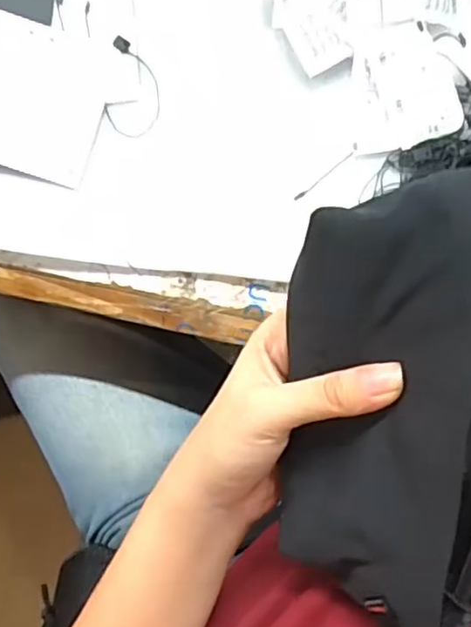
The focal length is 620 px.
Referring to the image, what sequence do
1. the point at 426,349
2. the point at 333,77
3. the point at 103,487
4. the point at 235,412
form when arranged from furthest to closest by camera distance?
1. the point at 103,487
2. the point at 333,77
3. the point at 235,412
4. the point at 426,349

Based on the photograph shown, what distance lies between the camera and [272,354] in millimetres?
280

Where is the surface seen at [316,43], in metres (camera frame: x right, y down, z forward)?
(0.048, -0.158, 0.370)

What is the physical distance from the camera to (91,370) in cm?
48.3

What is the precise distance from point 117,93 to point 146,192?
66 millimetres

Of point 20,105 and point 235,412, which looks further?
point 20,105

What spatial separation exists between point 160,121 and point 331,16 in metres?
0.118

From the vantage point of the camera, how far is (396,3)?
0.358 m

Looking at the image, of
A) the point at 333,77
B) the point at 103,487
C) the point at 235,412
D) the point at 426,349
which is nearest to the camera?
the point at 426,349

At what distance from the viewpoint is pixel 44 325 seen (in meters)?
0.487

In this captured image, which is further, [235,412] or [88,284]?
[88,284]

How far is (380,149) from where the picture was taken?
36.8 centimetres

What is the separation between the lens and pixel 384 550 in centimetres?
23.8

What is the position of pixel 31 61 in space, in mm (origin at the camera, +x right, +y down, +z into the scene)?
(-129, -159, 403)

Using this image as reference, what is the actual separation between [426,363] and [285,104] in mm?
220

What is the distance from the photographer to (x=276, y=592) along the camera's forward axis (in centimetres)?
29.7

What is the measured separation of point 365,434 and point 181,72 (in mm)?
261

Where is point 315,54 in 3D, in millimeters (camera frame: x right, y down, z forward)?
(47, -153, 371)

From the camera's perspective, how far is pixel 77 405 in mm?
456

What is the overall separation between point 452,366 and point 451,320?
1.6 centimetres

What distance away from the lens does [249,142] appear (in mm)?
385

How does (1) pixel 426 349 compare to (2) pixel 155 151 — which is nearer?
(1) pixel 426 349

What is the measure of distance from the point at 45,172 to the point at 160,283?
0.102 meters
